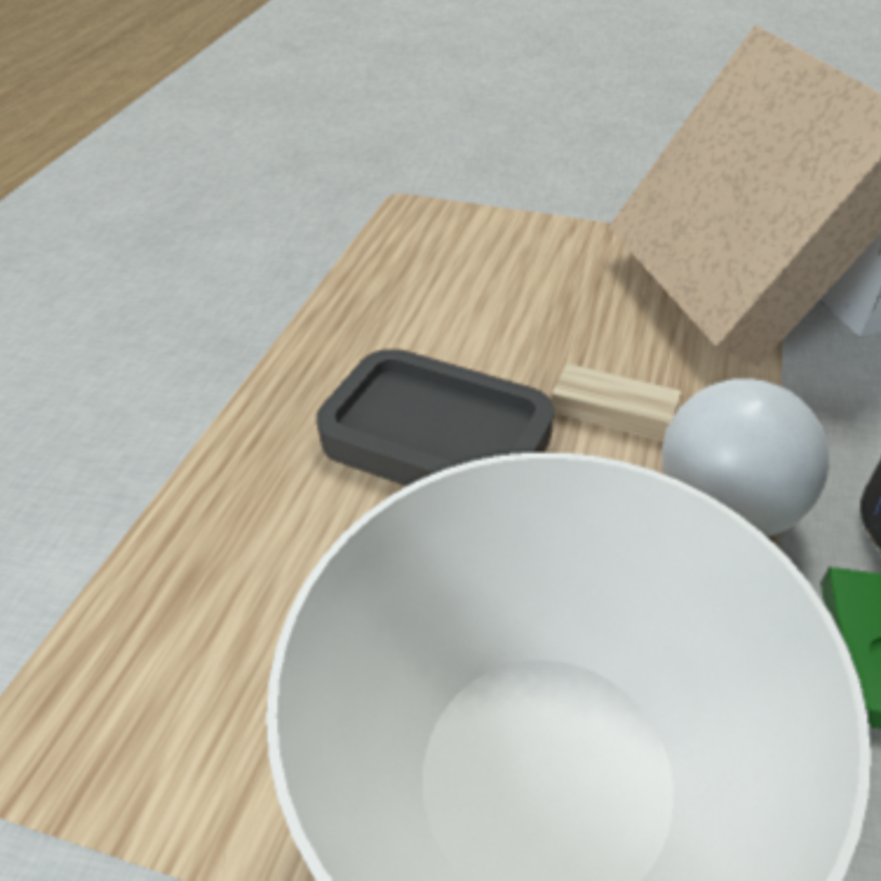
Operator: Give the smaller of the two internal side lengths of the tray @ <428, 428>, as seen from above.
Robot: Approx. 53 millimetres.
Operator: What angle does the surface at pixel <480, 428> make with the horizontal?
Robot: Approx. 0 deg.
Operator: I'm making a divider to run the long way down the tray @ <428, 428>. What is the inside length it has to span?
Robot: Approx. 87 millimetres.
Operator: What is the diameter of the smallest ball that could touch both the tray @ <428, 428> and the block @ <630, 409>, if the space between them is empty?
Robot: Approx. 6 millimetres.
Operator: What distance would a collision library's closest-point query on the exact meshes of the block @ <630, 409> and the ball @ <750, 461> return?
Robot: Approx. 17 millimetres.
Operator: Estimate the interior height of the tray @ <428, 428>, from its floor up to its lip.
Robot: Approx. 8 millimetres.
